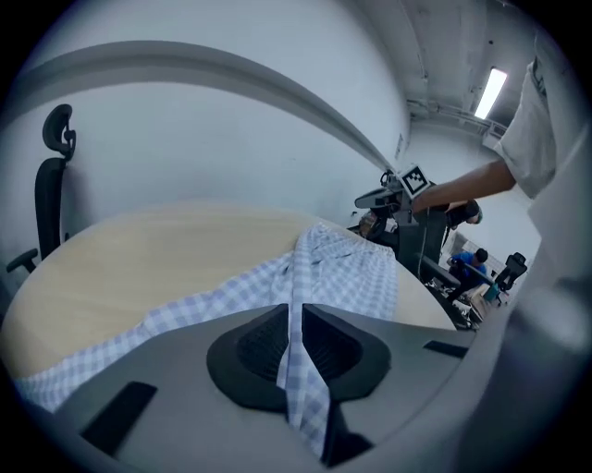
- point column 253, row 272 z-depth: 0.230 m
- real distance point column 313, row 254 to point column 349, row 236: 0.199 m
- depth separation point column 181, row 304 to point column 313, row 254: 0.170 m
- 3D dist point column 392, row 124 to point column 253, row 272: 2.978 m
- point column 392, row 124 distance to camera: 1.738 m
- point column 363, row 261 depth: 0.335 m
